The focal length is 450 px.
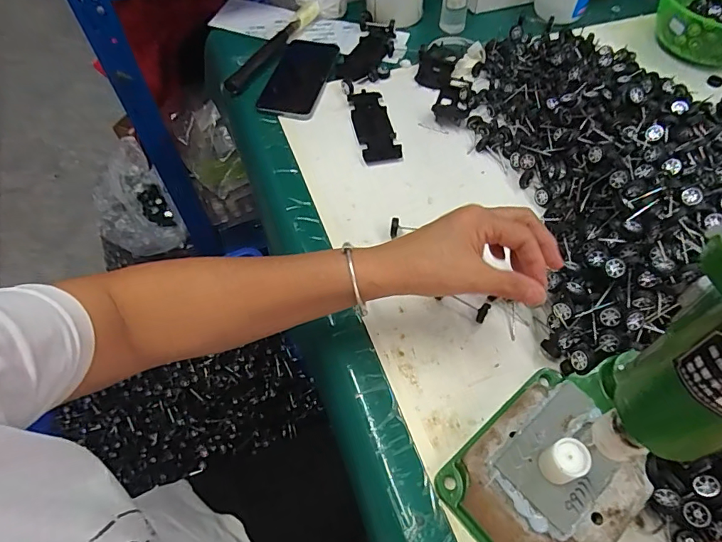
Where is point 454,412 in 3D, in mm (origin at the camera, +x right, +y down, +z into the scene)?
(81, 122, 383)

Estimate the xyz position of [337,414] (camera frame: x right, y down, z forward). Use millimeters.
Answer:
(-26, 159, 499)

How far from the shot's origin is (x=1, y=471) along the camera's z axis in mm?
223

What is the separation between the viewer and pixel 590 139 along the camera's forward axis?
19.80 inches

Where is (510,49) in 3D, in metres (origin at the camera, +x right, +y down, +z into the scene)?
(0.215, -0.317, 0.653)

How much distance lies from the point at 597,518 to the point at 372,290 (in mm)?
228

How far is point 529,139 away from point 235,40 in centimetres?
48.4

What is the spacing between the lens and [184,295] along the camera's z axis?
340 millimetres

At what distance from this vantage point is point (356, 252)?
35.7cm

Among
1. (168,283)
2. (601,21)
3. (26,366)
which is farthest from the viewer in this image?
(601,21)

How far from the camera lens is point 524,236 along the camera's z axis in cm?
33.9

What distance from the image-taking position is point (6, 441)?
0.753 ft

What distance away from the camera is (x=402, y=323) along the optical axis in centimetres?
43.0

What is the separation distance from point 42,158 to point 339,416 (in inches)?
69.22

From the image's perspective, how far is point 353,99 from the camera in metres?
0.607

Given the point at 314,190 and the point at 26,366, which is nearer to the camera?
the point at 26,366

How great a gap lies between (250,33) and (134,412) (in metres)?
0.798

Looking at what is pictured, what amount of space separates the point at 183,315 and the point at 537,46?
60.1 cm

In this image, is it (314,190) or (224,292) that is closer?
(224,292)

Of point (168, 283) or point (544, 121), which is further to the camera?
point (544, 121)

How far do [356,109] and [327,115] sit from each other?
0.125ft

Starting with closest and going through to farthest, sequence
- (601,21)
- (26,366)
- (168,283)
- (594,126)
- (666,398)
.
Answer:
(666,398)
(26,366)
(168,283)
(594,126)
(601,21)

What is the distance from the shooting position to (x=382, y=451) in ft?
1.203
